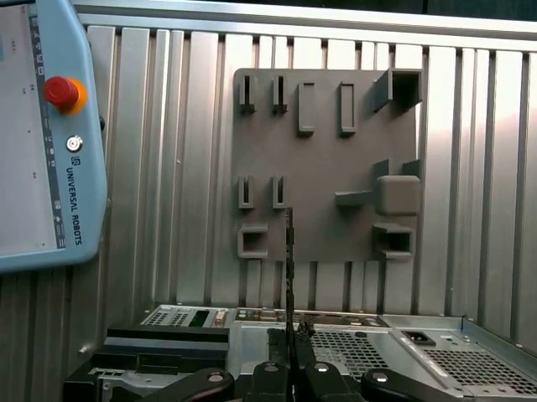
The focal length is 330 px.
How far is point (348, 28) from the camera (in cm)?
38.6
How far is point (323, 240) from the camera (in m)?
0.373
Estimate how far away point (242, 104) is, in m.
0.349
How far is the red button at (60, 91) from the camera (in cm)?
30.7
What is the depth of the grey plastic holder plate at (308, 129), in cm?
37.3
